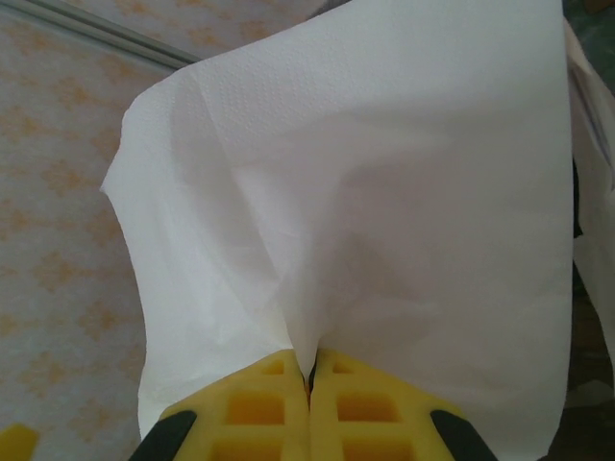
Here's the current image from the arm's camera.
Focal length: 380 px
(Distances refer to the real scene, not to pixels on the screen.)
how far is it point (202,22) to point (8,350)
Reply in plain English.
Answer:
The Euclidean distance from point (202,22) to point (8,350) measures 57.6 centimetres.
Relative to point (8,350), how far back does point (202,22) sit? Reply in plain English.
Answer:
The camera's distance to point (202,22) is greater than its distance to point (8,350) by 14.1 centimetres.
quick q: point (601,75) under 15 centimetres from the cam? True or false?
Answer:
false
